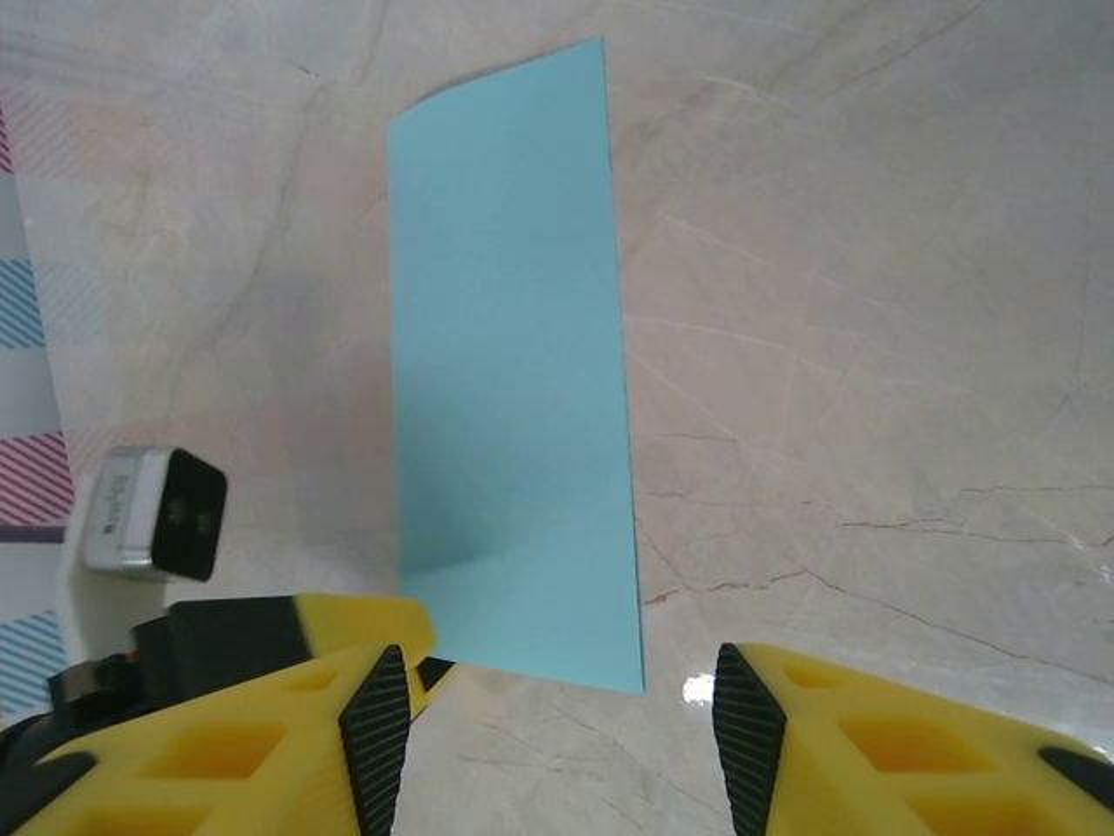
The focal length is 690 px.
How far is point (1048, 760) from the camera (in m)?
0.06
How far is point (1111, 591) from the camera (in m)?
0.13
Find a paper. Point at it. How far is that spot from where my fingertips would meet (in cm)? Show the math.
Where the fingertips would meet: pixel (559, 678), depth ~ 9.3 cm
Paper: pixel (505, 366), depth ~ 22.8 cm
Ahead = object depth - fingertip depth = 22.8 - 9.3 = 13.5 cm
Right of the fingertips ~ -1.6 cm
Down from the fingertips ~ -5.3 cm
Total distance = sqrt(ahead**2 + right**2 + down**2) = sqrt(13.5**2 + (-1.6)**2 + (-5.3)**2) = 14.6 cm
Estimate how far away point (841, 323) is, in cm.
15.3
